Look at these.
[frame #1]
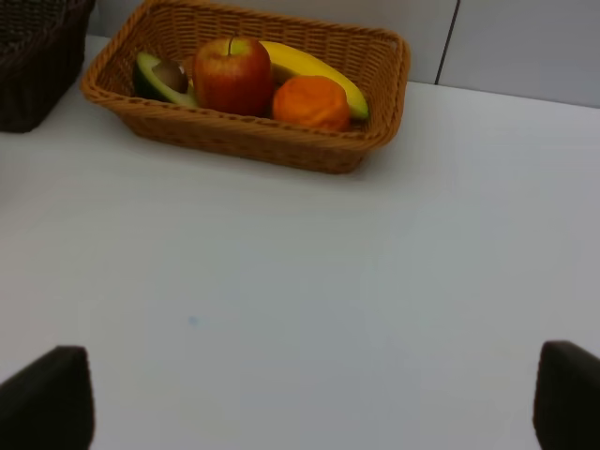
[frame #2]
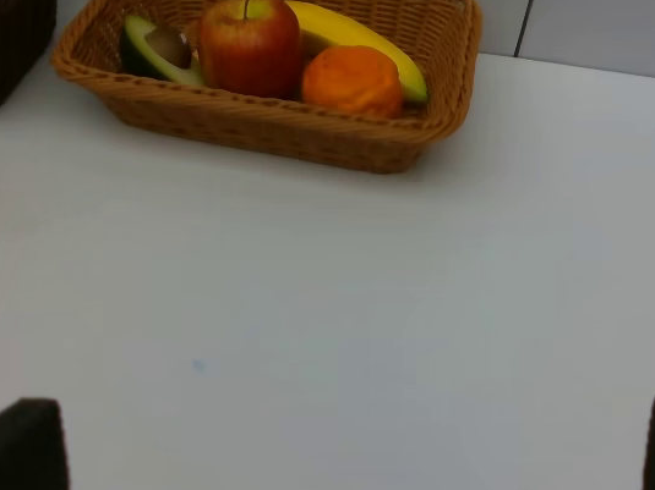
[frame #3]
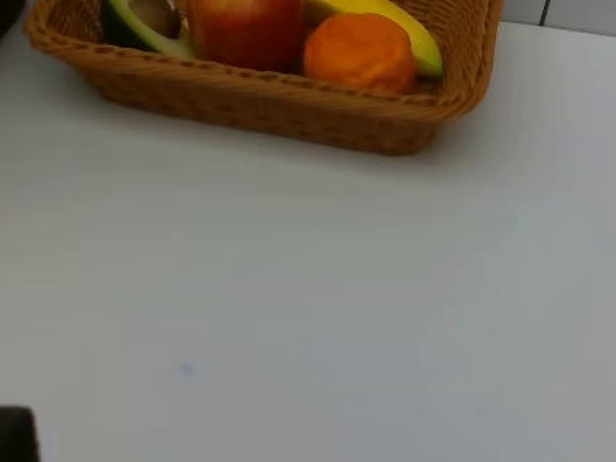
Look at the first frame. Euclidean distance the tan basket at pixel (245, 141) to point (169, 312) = 7in.
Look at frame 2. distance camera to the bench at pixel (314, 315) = 18in.
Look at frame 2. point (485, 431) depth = 16in.
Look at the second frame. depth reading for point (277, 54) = 21in.
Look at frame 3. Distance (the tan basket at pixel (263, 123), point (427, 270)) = 6in.
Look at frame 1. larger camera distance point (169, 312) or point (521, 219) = Point (521, 219).
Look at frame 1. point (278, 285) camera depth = 18in.
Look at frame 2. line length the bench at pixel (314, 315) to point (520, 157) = 9in.
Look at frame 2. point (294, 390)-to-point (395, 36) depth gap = 8in.
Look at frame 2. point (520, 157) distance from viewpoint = 23in.
